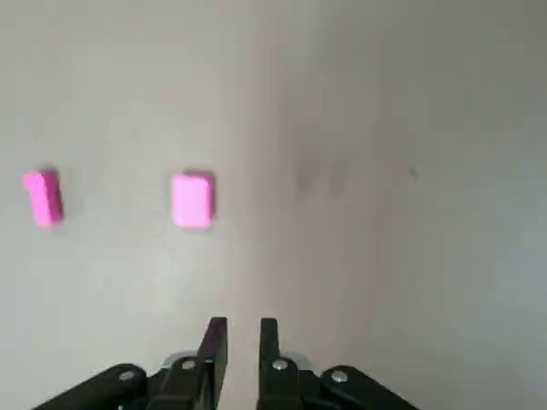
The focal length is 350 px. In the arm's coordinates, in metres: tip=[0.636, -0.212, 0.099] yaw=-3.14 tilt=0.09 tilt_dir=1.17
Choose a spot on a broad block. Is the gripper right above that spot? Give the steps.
Broad block: pixel (191, 200)
Going straight down, the gripper lands at: (259, 263)
Offset right in the picture ≈ -0.044 m
Offset up in the picture ≈ 0.047 m
Picture right, in the arm's axes = (cos(yaw), sin(yaw)) = (cos(-3.14), sin(-3.14)) = (-1.000, -0.002)
Picture up, in the arm's axes = (-sin(yaw), cos(yaw)) = (0.002, -1.000)
Move = offset right × picture right + offset up × picture up = -0.044 × (-1.000, -0.002) + 0.047 × (0.002, -1.000) = (0.044, -0.047) m
New position = tip + move = (0.636, -0.212) + (0.044, -0.047) = (0.680, -0.259) m
Distance to move = √(0.044² + (-0.047)²) = 0.064 m
Lined up (within 0.02 m)? 0.064 ≥ 0.02, so no
